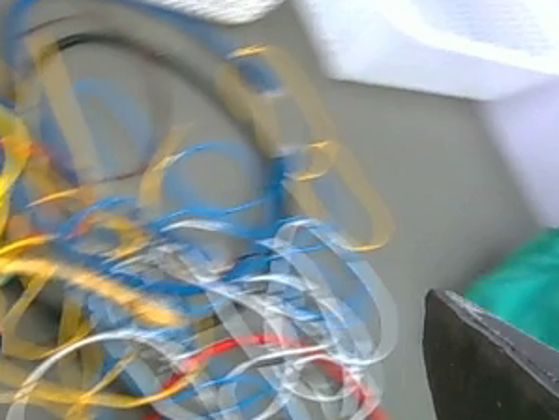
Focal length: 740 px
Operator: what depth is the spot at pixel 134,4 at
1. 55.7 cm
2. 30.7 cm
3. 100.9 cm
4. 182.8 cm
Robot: 1
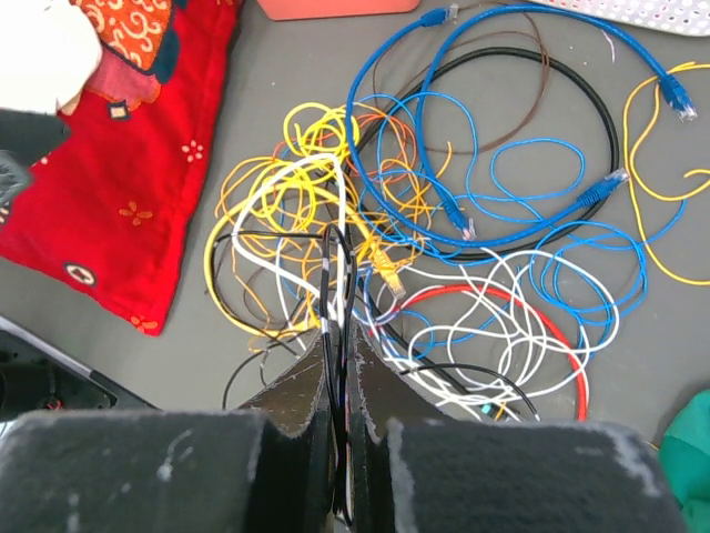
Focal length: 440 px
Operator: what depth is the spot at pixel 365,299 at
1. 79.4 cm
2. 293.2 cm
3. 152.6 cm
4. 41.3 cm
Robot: 4
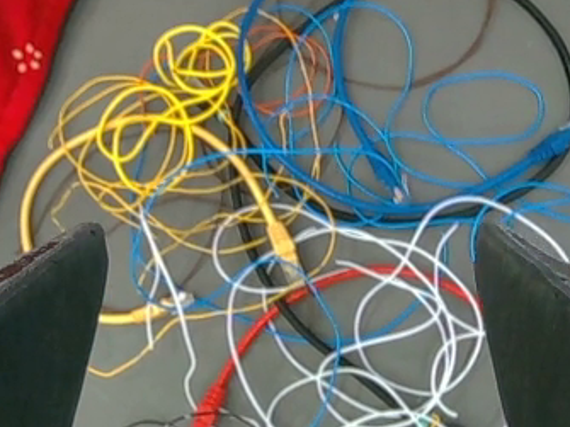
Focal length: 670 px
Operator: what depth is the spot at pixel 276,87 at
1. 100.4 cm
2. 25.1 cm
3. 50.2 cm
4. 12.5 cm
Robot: 3
